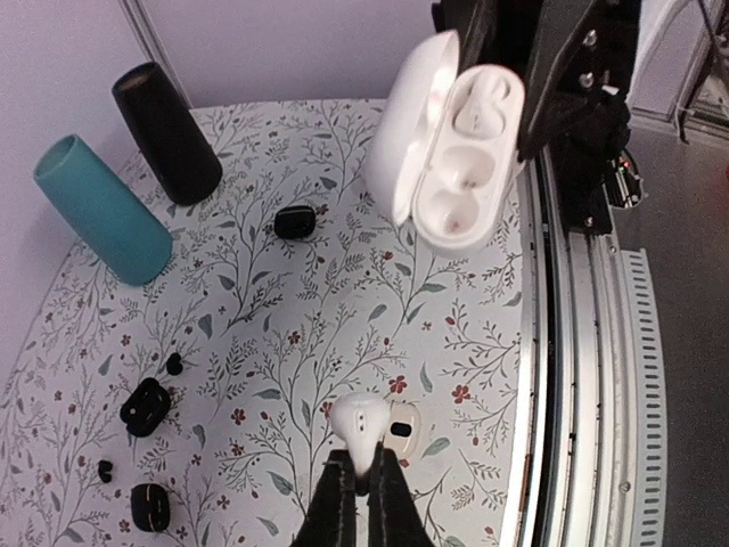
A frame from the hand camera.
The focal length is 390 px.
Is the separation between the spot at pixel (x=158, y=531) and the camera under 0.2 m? nope
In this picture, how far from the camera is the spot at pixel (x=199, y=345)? 0.422 m
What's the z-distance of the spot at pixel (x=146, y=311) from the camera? 0.458 m
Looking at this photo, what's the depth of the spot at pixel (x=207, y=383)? 0.396 m
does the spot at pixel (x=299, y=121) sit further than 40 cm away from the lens yep
